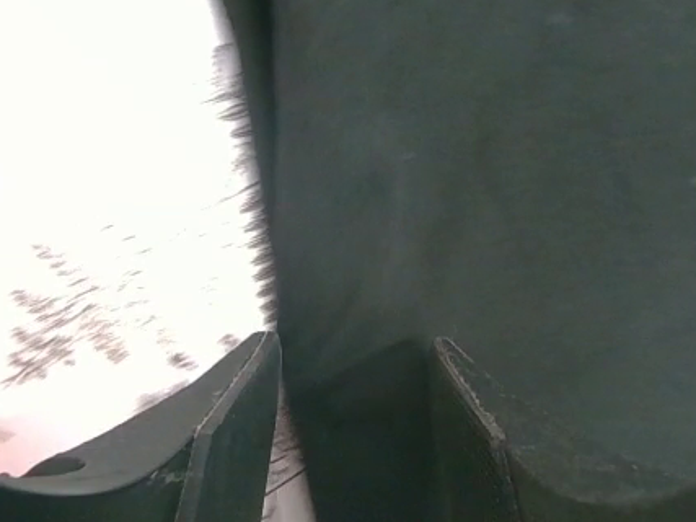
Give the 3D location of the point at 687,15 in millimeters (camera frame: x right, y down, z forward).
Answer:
(97, -70, 182)

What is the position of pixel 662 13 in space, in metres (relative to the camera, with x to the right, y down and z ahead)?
(0.089, -0.070, 0.180)

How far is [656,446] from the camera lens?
174mm

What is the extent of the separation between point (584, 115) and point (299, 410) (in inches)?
4.31

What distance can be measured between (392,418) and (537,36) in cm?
10.7

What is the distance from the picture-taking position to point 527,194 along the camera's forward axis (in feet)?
0.551

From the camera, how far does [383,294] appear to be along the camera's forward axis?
0.513ft

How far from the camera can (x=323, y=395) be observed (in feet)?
0.504

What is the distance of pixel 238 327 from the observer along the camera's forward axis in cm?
15.5

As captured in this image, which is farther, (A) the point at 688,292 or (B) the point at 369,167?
(A) the point at 688,292

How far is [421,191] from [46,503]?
12.4 cm

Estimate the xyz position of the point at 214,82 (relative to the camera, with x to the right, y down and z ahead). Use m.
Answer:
(-0.033, -0.043, 0.157)

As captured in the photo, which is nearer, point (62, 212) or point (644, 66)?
point (62, 212)

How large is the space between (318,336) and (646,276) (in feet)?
0.307

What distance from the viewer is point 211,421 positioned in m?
0.091

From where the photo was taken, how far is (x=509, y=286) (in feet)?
0.544

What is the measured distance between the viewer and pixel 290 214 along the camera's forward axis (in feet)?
0.514

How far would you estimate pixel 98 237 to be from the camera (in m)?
0.146
